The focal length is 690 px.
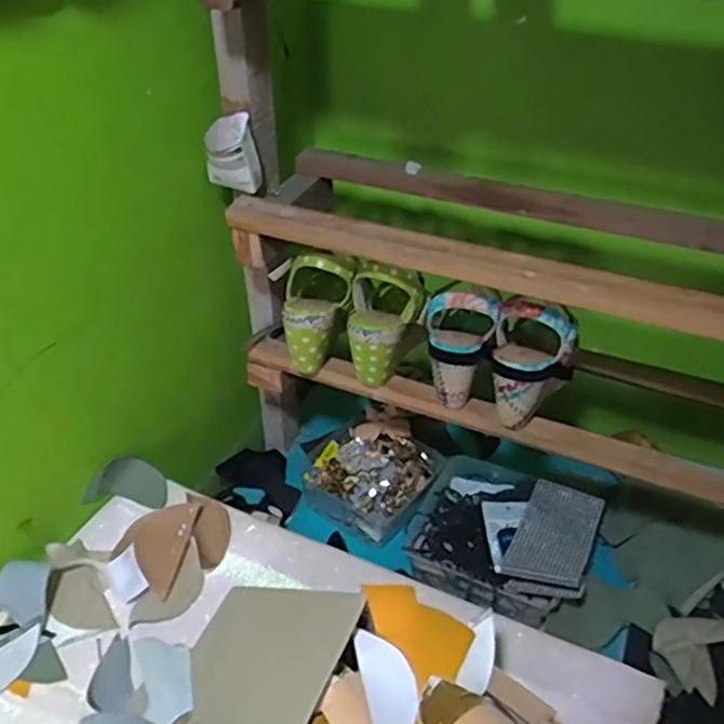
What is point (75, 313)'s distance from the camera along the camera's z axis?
705 millimetres

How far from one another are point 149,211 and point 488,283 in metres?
0.386

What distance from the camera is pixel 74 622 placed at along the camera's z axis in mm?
698

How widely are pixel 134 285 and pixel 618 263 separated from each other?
647 mm

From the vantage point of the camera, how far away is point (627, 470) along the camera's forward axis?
0.734 m

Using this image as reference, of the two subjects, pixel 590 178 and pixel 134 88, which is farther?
pixel 590 178

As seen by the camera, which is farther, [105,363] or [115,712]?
[105,363]

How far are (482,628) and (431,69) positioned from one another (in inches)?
31.00

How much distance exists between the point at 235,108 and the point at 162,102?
86mm

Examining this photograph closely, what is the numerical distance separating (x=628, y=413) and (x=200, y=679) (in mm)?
744

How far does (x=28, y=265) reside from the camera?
0.635 m

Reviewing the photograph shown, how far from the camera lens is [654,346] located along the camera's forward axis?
2.752 ft

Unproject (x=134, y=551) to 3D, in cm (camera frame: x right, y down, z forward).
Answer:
(-23.9, 20.0, 72.1)

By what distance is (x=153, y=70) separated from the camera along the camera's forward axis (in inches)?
27.41

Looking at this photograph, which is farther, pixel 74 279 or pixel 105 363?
pixel 105 363

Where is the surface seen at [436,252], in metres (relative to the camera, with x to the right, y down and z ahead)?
(0.075, -0.111, 0.695)

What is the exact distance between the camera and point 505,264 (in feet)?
2.214

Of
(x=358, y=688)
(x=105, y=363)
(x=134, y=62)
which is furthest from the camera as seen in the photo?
(x=105, y=363)

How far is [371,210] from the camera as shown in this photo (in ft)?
3.477

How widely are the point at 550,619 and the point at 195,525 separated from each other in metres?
0.449

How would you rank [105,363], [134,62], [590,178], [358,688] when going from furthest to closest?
[590,178] > [105,363] > [134,62] > [358,688]

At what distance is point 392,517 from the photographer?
0.933 m

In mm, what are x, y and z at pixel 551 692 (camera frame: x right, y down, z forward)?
(177, 309, 641)
